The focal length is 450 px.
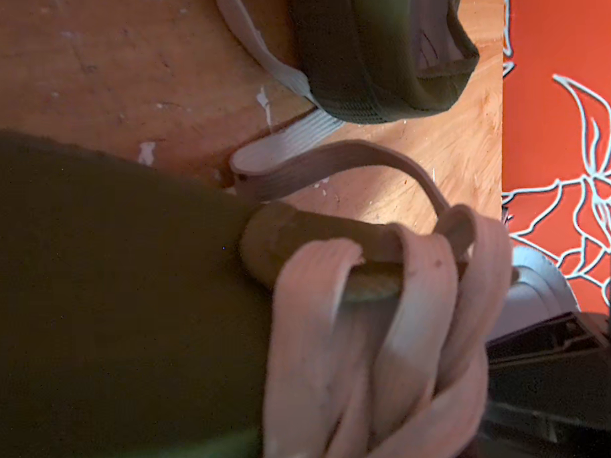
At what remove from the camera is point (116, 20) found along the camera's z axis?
12.9 centimetres

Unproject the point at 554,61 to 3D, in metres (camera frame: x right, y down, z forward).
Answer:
(0.354, -0.226, 0.565)

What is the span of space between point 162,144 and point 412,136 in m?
0.195

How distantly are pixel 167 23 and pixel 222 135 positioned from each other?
3.5cm

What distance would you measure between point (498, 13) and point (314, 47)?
1.409ft

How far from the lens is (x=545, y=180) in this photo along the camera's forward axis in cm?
63.6

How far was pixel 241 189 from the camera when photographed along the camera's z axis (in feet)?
0.565

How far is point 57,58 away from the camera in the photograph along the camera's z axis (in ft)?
0.395

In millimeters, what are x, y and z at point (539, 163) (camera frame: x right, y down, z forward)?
(362, -95, 633)

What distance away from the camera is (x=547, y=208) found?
25.65 inches

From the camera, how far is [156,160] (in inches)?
5.70

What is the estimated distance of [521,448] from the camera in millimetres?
156

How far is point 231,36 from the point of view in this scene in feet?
0.524

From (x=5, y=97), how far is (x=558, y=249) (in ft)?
2.395

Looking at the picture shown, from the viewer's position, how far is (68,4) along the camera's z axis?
121 millimetres

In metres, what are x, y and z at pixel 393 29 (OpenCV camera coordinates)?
(0.031, -0.066, 0.152)

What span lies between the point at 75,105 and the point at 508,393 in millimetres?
150
